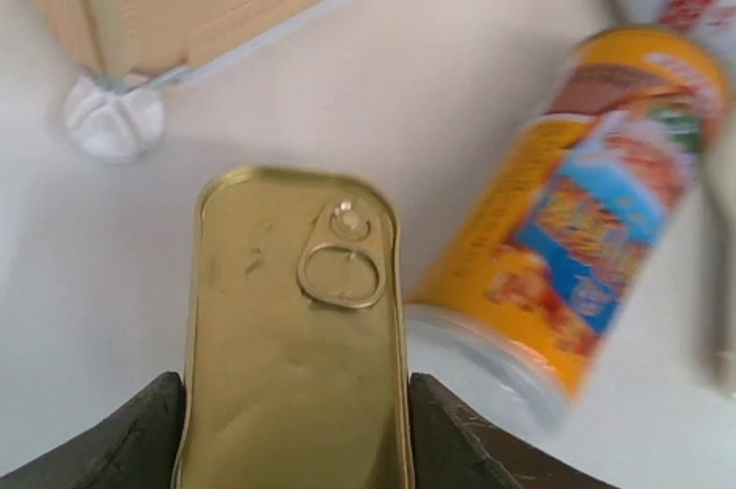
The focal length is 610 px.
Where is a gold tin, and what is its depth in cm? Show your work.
Location: (295, 447)
Edge pixels: (187, 361), (404, 366)
Size in the image = sqrt((404 - 187)^2 + (366 - 361)^2) = 217 px
Real size: about 5.1 cm
Depth = focal length * real size / size in the image = 610 * 5.1 / 217 = 14.3 cm
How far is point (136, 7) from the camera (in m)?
0.18
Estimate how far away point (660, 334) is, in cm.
25.6
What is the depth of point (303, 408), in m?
0.14
